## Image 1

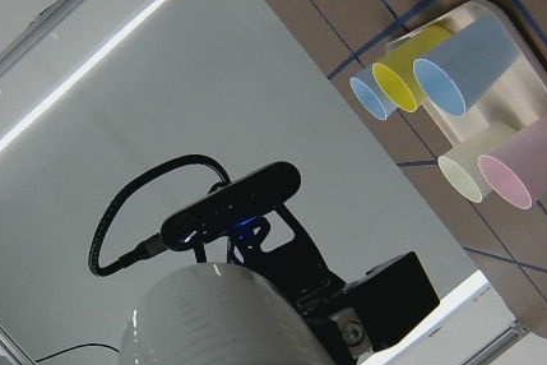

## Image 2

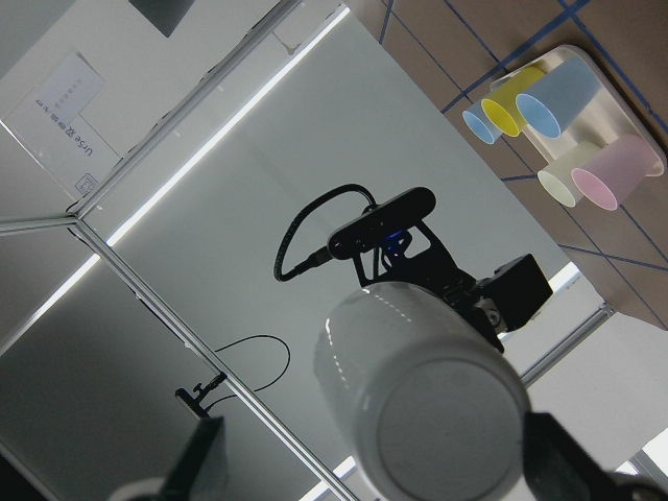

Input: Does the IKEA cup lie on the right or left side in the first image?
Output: Right.
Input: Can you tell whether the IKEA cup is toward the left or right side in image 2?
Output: Right.
